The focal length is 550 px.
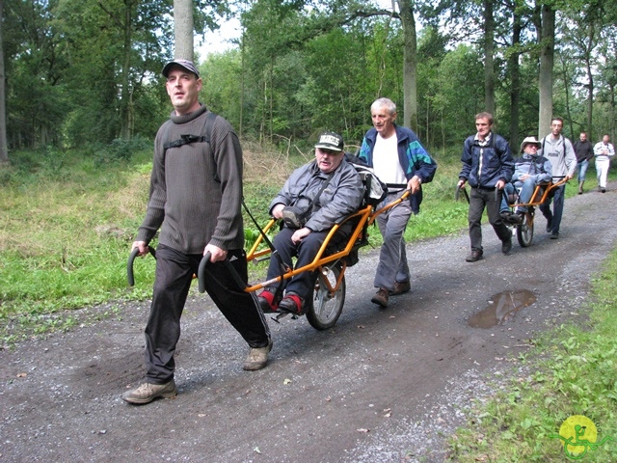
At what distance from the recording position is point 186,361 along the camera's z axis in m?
4.69

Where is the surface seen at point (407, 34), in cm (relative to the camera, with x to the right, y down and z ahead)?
(339, -677, 1889)

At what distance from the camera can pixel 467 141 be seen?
28.1 ft

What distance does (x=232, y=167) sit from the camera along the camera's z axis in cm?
384

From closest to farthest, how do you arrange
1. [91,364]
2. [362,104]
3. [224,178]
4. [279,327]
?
[224,178] → [91,364] → [279,327] → [362,104]

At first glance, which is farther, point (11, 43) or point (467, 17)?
point (11, 43)

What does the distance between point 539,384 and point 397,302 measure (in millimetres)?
2534

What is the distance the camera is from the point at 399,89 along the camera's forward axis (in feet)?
115

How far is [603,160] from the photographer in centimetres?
1895

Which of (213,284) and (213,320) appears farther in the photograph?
(213,320)

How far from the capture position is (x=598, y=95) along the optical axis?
40875mm

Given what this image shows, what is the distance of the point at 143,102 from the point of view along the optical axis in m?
36.7

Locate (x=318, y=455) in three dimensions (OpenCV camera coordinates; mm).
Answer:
(59, 1299, 3188)

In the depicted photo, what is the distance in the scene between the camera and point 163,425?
3.57 meters

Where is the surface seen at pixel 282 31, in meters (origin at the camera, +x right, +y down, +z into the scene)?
(-1.02, -7.96, 21.89)

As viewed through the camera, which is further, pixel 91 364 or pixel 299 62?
pixel 299 62

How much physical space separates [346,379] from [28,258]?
21.3 ft

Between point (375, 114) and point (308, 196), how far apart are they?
1.44 meters

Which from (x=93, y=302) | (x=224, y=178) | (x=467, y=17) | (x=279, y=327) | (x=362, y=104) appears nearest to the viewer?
(x=224, y=178)

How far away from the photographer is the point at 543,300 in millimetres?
6133

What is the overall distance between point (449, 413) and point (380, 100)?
141 inches

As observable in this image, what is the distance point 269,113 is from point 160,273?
32.4 meters

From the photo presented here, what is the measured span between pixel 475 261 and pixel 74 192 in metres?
11.7
